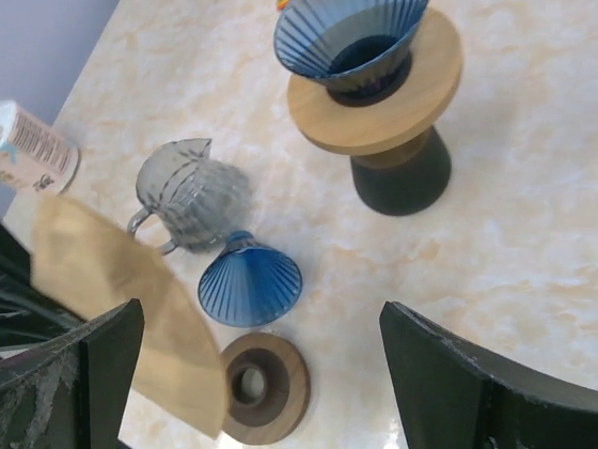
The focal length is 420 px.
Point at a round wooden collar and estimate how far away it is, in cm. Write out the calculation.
Pixel: (262, 418)
Endpoints: (265, 332), (267, 443)
Size in pixels = sqrt((267 - 265)**2 + (443 - 332)**2) = 111 px
Real size ~ 9.7 cm
Distance = focal length * real size / size in pixels = 420 * 9.7 / 111 = 36.7 cm
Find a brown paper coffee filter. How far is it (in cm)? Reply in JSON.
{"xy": [91, 266], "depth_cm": 16.2}
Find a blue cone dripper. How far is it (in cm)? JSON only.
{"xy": [252, 284], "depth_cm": 41.5}
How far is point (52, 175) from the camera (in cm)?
61.9
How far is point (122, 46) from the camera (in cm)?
72.7
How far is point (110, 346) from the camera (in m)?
0.117
